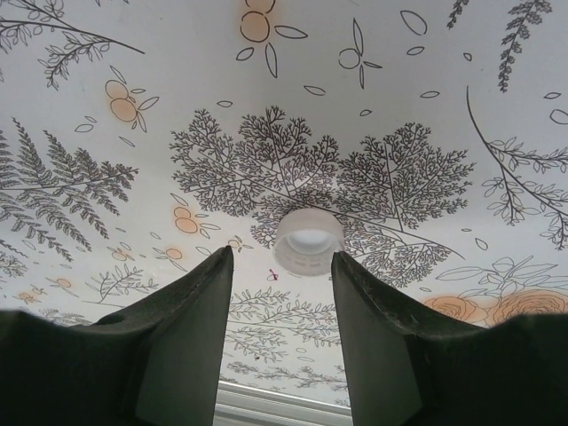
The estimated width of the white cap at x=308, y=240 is 3.1 centimetres.
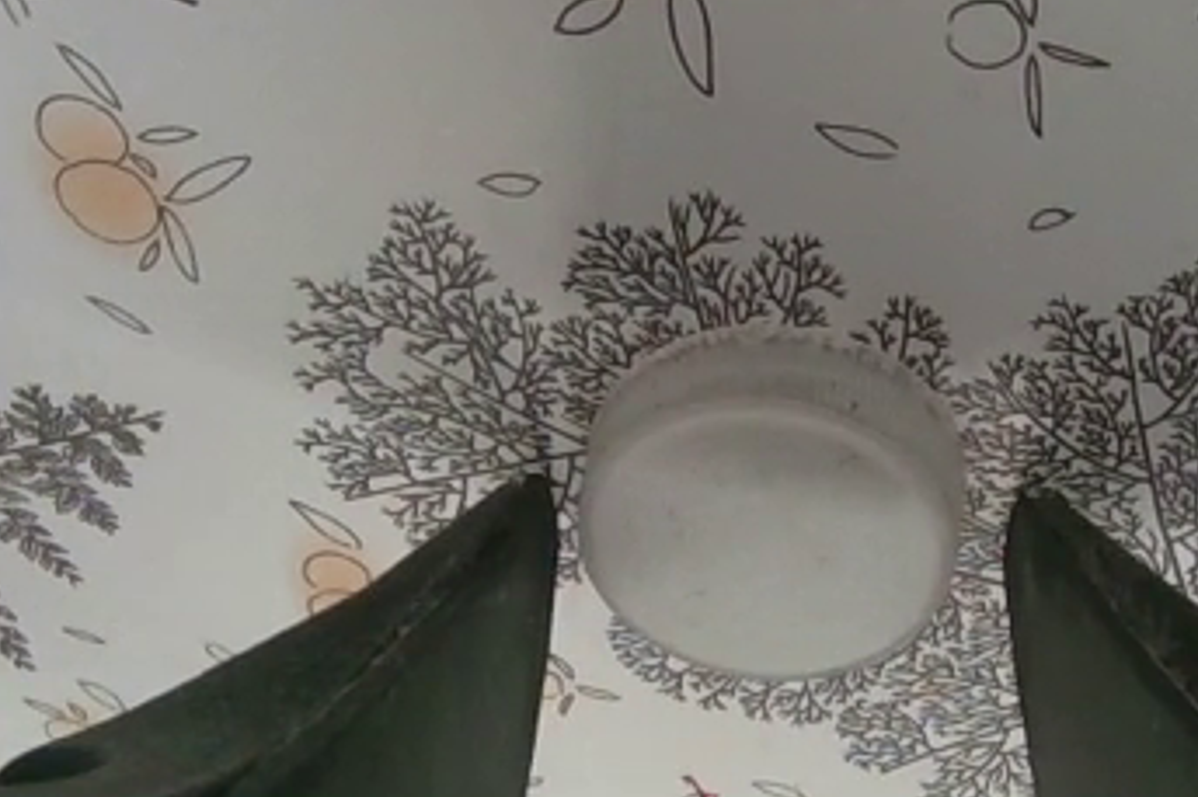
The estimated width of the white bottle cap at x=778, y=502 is 3.8 centimetres.
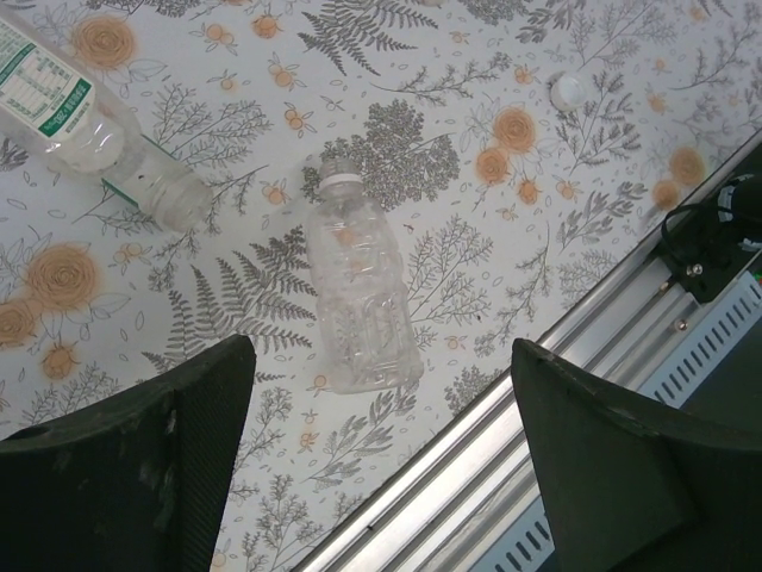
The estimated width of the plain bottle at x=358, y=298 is 7.1 centimetres.
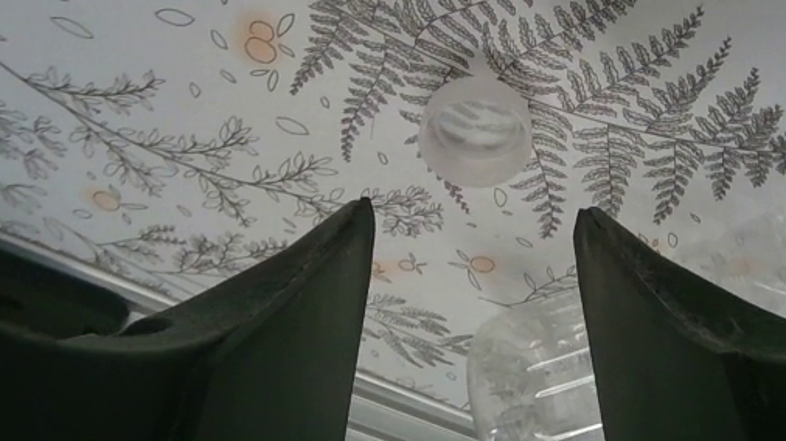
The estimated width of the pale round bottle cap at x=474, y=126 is 3.4 centimetres.
